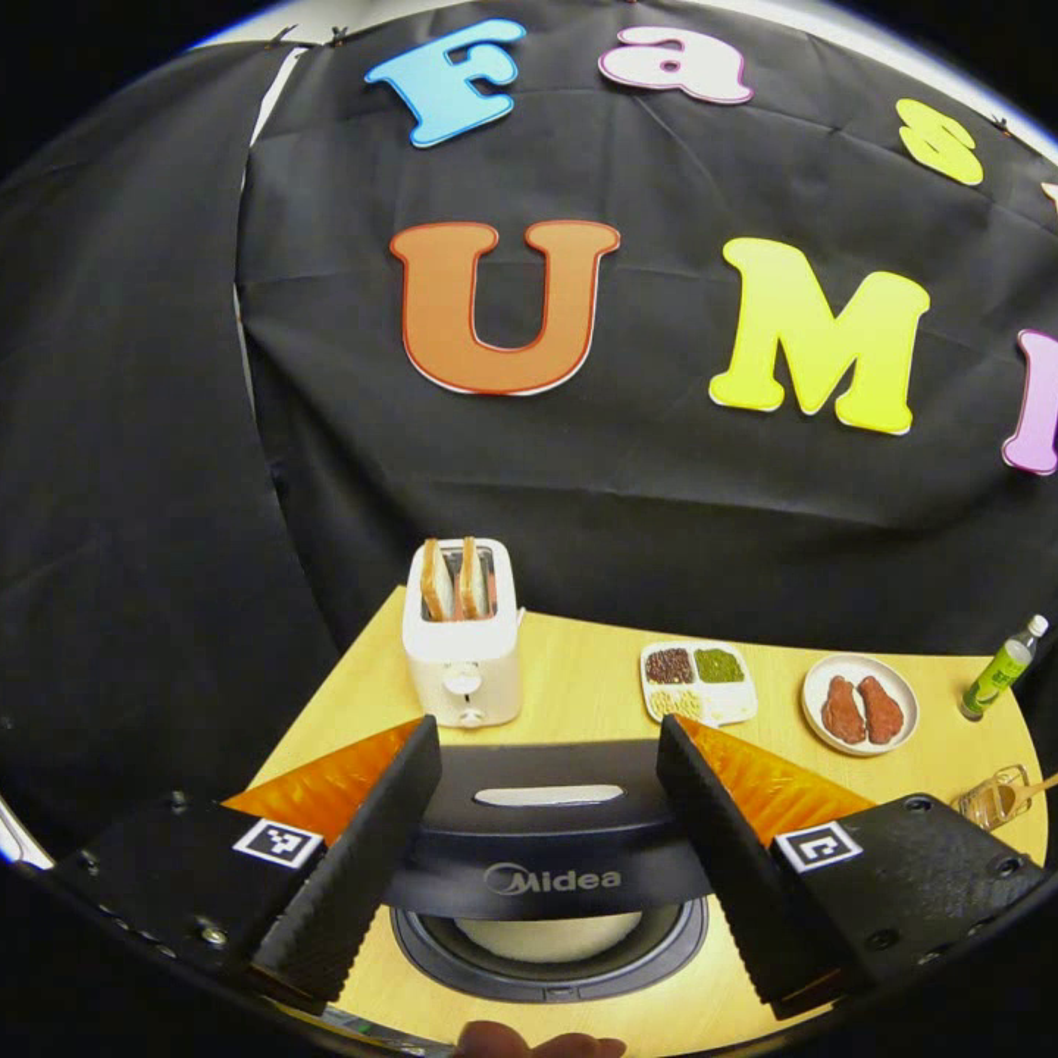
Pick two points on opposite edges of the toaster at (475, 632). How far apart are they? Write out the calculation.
Real size ≈ 10.7 cm
Edges: (403, 632), (516, 632)
Apparent size = 516 − 403 = 113 px
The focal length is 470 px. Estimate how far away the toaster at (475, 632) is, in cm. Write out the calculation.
Distance = focal length × real size ÷ apparent size = 470 × 10.7 ÷ 113 = 44.5 cm
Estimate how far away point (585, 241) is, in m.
0.508
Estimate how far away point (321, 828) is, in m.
0.074
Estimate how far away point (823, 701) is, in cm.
50.4
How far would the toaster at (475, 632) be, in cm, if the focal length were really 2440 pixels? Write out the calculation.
Distance = focal length × real size ÷ apparent size = 2440 × 10.7 ÷ 113 = 231.0 cm
